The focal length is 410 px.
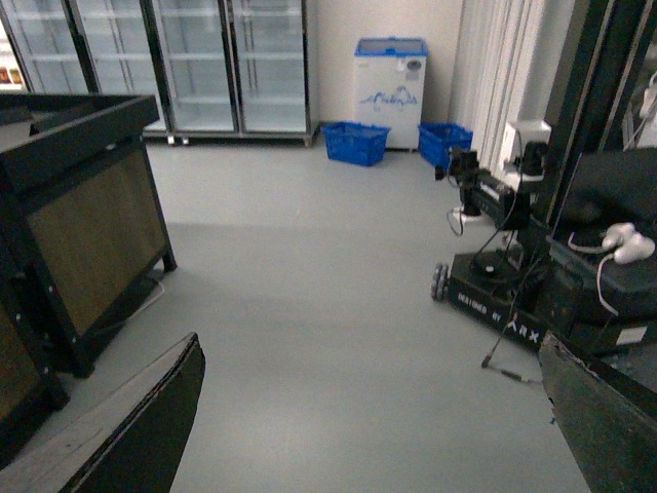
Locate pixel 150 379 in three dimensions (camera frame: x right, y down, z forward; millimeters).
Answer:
(-35, 25, 81)

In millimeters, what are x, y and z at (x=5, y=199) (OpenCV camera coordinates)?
(-762, -122, 954)

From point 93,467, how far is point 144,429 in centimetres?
1.2

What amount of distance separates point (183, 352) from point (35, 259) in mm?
1198

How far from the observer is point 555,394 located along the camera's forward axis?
0.302ft

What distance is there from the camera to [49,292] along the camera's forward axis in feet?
3.633

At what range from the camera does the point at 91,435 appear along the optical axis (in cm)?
6.7

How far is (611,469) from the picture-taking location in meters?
0.077

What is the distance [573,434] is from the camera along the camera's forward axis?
0.087m

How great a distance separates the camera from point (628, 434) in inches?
2.86

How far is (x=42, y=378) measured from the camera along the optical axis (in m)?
1.109

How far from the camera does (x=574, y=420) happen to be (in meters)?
0.086

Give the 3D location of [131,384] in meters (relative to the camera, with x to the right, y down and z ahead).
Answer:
(-0.038, 0.026, 0.079)

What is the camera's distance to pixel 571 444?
0.290 feet
